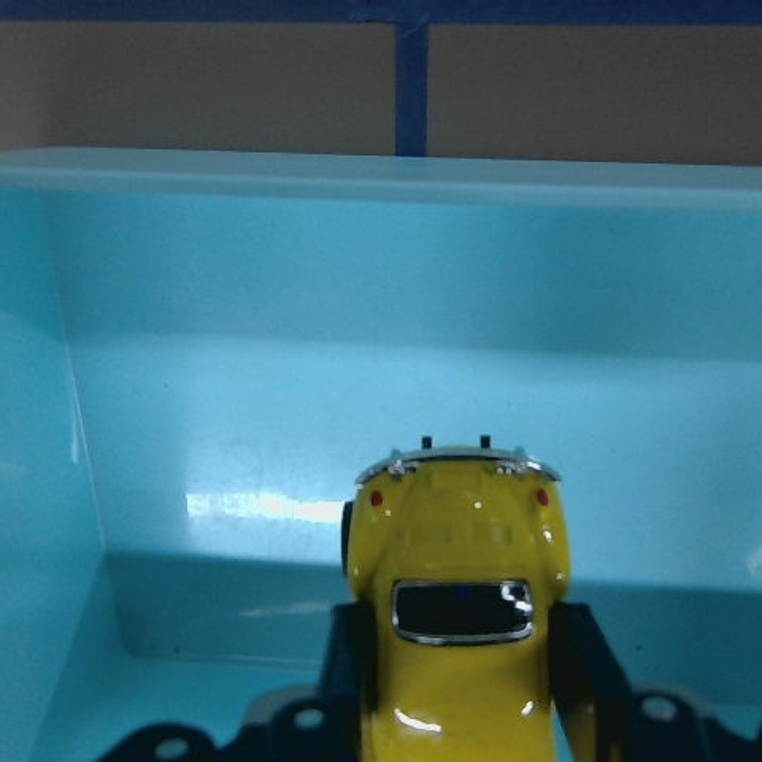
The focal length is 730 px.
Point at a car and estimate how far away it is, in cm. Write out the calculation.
Position in the image: (454, 538)
Endpoints: (357, 600), (559, 600)
Apparent span = 559 - 357 = 202 px
Real span ≈ 4.0 cm
Depth = focal length × real span / apparent span = 730 × 4.0 / 202 = 14.5 cm
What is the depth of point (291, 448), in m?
0.280
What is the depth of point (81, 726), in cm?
29.5
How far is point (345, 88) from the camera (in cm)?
23.0
